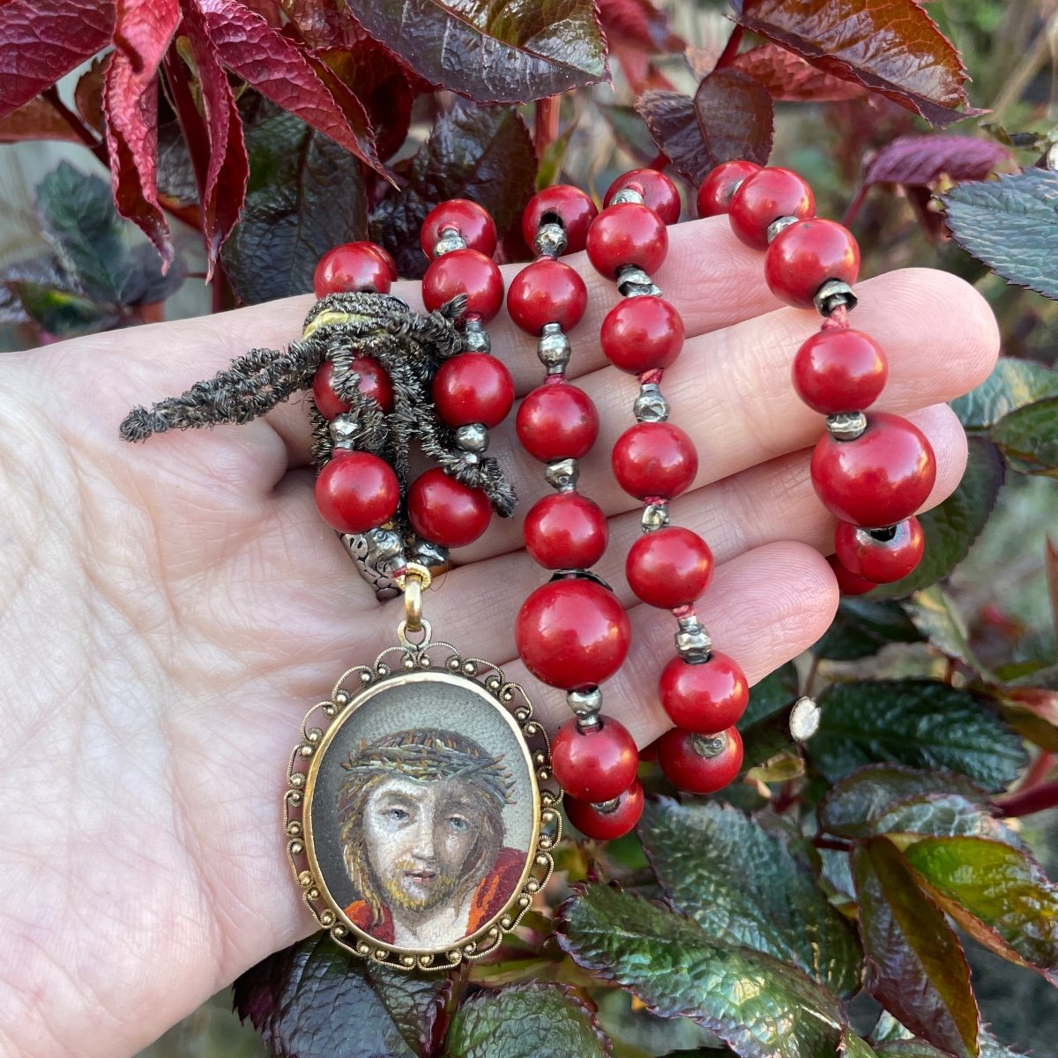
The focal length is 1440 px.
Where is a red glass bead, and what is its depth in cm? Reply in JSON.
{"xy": [875, 472], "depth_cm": 16.5}
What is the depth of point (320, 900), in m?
0.17
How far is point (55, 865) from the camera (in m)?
0.17
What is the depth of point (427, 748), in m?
0.18
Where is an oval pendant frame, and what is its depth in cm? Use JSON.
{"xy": [322, 741], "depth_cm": 17.5}
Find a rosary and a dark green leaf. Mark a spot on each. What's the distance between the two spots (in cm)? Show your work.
Rosary: at (432, 391), depth: about 18.2 cm
Dark green leaf: at (747, 889), depth: about 17.7 cm
Offset across the image: about 7.3 cm
Depth offset = 18.2 - 17.7 = 0.5 cm
Total distance = sqrt(offset across the image^2 + depth offset^2) = sqrt(7.3^2 + 0.5^2) = 7.3 cm
